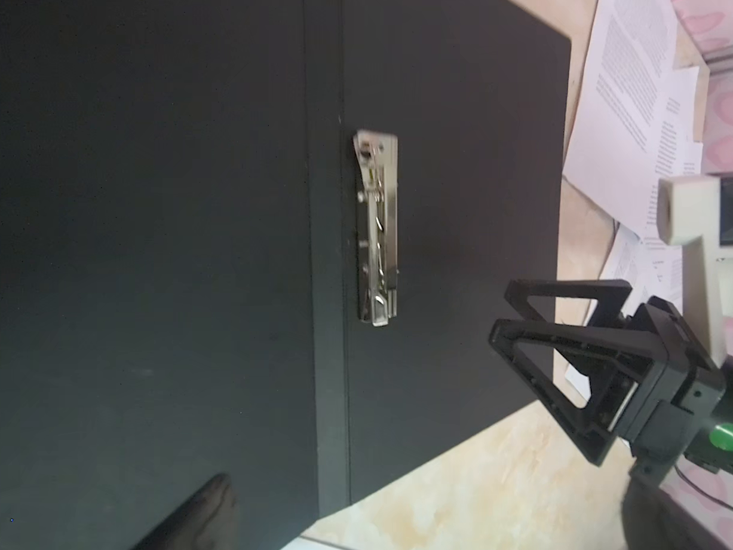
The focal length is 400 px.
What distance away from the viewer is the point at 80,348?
0.17 meters

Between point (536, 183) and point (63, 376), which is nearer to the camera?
point (63, 376)

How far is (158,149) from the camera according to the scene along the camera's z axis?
17.4cm

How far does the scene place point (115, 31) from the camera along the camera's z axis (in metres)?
0.16

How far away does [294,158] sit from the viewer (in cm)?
20.6

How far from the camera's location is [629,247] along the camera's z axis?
1.476ft

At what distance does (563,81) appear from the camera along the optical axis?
336 millimetres

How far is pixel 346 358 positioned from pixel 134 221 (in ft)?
0.39

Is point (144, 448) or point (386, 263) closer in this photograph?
point (144, 448)

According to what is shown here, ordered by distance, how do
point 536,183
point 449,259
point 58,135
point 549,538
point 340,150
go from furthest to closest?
point 549,538 → point 536,183 → point 449,259 → point 340,150 → point 58,135

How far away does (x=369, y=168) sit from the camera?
229 millimetres

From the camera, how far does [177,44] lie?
0.576 feet

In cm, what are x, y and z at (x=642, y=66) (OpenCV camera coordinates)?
(32.8, -23.2, 42.7)

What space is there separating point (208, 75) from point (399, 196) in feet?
0.37

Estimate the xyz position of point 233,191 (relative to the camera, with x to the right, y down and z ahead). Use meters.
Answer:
(-0.058, -0.036, 0.191)

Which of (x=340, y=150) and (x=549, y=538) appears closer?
(x=340, y=150)

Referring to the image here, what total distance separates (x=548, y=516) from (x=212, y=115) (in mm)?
448

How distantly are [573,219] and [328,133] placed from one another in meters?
0.27

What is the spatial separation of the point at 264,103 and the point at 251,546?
204 millimetres

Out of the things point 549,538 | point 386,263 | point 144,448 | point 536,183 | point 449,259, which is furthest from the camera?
point 549,538

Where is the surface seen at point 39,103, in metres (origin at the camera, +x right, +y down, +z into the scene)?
(-0.110, -0.055, 0.155)

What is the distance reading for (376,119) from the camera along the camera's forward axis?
9.10 inches

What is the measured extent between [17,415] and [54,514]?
0.128ft
